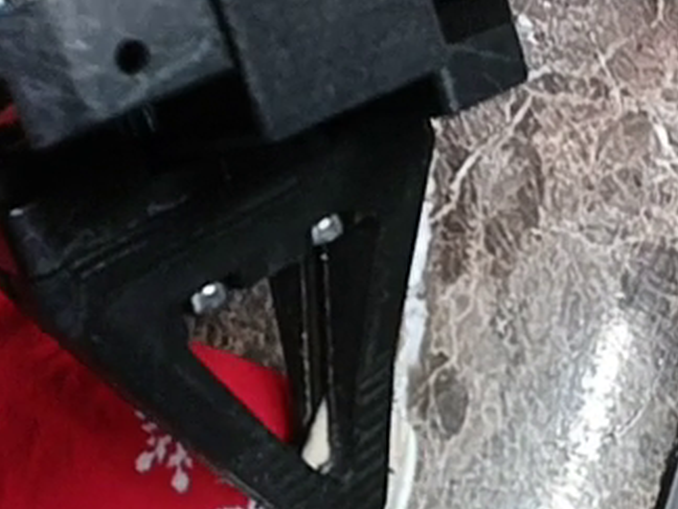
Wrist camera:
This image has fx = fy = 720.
Which is nearer to us in this shot, the spot at [9, 401] or the spot at [224, 174]?

spot at [224, 174]

Can you measure the spot at [224, 174] to the spot at [340, 451], in centimeters?

5.9

How far is the spot at [86, 235] from the spot at [578, 135], in centimeters?

15.4

Looking at this photo, what's the depth of the spot at [340, 451], in centimeters?

12.7

Please compare the spot at [407, 461] and the spot at [578, 135] and say which is nearer to the camera.

spot at [407, 461]

i need the depth for the spot at [86, 235]
Report lengths in centimeters.

8.2

Length of the straight line joining the spot at [9, 401] and the spot at [411, 472], in centimeters?

8.8

Give me the range from the camera to the spot at [411, 472]. Report lengths in centimeters.

14.7

